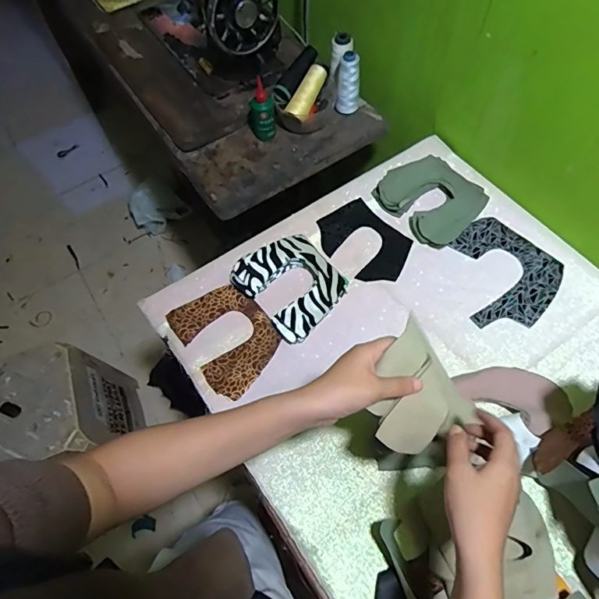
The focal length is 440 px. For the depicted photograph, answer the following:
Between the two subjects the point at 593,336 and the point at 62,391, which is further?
the point at 62,391

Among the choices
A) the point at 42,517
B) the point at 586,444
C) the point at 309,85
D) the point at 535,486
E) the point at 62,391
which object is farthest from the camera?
the point at 62,391

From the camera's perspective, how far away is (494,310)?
0.661 m

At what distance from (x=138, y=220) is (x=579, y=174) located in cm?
135.5

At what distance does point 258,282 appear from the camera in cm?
68.0

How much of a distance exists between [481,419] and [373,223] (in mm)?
402

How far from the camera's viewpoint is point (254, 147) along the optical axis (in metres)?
0.848

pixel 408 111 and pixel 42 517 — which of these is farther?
pixel 408 111

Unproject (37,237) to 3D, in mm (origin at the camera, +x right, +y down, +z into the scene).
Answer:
(-972, -230, 1646)

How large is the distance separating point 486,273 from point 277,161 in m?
0.422

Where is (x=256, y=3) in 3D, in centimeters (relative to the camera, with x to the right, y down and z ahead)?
(-7.3, -51.1, 76.5)

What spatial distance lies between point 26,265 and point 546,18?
1.684m

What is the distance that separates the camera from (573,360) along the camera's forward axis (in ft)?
2.028

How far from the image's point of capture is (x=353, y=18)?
0.842m

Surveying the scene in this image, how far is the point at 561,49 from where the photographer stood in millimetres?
563

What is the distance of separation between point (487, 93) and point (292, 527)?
686mm

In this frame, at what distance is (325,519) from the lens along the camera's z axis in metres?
0.544

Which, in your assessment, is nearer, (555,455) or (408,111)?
(555,455)

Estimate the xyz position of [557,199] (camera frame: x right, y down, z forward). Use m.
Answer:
(0.406, -0.158, 0.698)

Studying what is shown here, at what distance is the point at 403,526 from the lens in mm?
537

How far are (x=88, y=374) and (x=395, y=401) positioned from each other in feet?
2.891

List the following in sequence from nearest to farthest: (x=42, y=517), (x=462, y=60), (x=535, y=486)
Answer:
1. (x=42, y=517)
2. (x=535, y=486)
3. (x=462, y=60)

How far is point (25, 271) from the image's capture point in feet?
5.246
